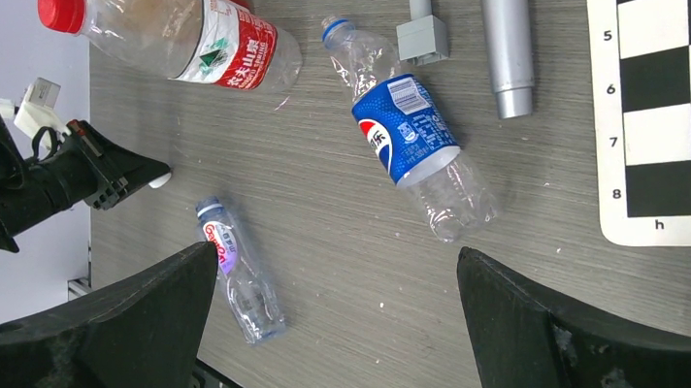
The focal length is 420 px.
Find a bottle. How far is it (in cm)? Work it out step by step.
Position in the image: (427, 165)
Edge pixels: (370, 144), (433, 103)
Apparent size = √((433 - 370)² + (144 - 103)²) = 75 px
True size ≈ 6.1 cm
Distance from the camera = focal length · true size / apparent size = 420 · 6.1 / 75 = 34.2 cm
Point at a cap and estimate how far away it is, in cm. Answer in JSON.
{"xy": [61, 1], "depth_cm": 27.1}
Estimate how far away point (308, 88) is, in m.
0.441
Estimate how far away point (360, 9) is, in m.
0.396
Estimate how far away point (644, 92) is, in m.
0.283
